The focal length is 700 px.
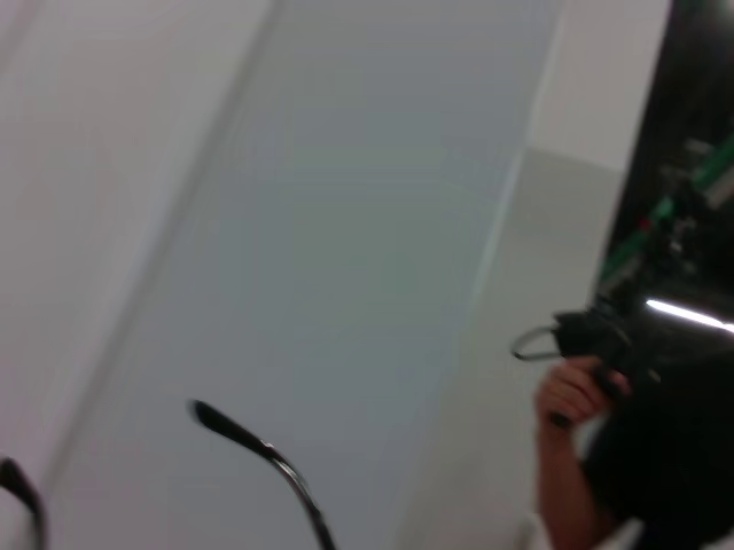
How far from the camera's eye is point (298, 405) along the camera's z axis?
0.760 m

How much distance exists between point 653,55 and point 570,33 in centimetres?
22.4

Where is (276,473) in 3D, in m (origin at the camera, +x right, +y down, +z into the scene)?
(-0.088, 0.211, 0.752)

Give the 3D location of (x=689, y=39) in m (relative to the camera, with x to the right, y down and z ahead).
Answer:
(1.692, -1.225, 3.613)

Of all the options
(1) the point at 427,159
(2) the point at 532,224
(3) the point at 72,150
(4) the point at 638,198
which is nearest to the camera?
(3) the point at 72,150

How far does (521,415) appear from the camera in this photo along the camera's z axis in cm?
157.9

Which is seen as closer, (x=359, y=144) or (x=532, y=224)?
(x=359, y=144)

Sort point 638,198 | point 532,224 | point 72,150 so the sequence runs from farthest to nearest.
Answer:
1. point 638,198
2. point 532,224
3. point 72,150

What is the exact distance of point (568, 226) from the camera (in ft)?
5.698

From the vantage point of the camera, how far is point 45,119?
2.046ft

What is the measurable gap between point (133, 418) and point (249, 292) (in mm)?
183

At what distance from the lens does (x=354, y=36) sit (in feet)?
2.902

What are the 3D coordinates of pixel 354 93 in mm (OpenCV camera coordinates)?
(-5, -228, 861)

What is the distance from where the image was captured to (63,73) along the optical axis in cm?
63.4

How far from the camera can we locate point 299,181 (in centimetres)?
83.0

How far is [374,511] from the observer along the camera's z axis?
2.406ft

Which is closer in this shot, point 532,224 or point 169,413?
point 169,413

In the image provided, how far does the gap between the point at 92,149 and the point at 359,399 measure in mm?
373

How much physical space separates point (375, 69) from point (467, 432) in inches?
37.40

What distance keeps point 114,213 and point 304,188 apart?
0.711ft

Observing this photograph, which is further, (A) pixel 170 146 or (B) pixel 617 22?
(B) pixel 617 22

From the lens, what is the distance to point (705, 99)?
3.535 meters

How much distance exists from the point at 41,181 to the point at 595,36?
5.355ft
